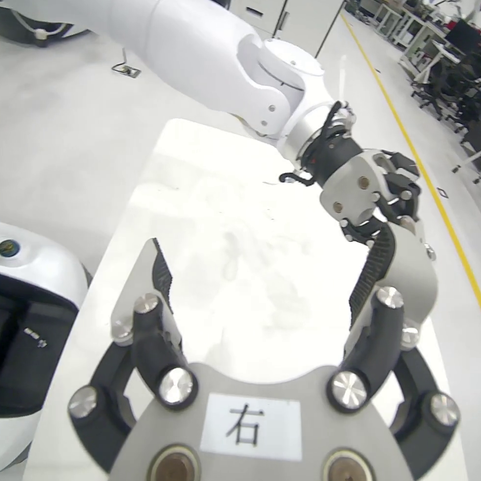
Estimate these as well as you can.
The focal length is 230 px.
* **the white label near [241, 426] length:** 23 mm.
